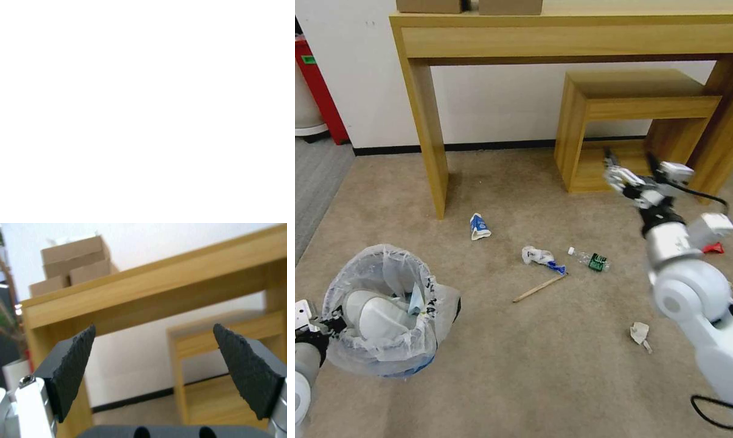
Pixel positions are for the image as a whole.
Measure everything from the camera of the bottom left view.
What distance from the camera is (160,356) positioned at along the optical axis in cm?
125.3

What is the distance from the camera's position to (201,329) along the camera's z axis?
0.82 m

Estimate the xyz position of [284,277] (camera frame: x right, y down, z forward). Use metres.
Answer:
(0.754, -0.219, 0.764)

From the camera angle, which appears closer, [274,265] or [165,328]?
[274,265]

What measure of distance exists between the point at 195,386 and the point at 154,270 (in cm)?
80.6

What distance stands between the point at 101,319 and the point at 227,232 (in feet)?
3.62

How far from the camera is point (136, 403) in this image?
50.51 inches

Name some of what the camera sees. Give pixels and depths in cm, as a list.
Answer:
- wooden worktop (167, 285): 59.9 cm

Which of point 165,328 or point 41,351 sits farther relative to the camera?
point 165,328

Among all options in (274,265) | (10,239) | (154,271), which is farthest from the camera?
(10,239)

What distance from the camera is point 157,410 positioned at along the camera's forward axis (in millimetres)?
1133

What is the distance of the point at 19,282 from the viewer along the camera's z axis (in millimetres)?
1209

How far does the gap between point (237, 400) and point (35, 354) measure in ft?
3.62

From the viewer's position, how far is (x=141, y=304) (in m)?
0.93

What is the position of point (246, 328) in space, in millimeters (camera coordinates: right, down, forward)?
(536, -11, 740)

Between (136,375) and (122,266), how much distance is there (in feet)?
2.31

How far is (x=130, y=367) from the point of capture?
4.157 feet

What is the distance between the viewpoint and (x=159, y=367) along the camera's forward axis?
1.26 meters
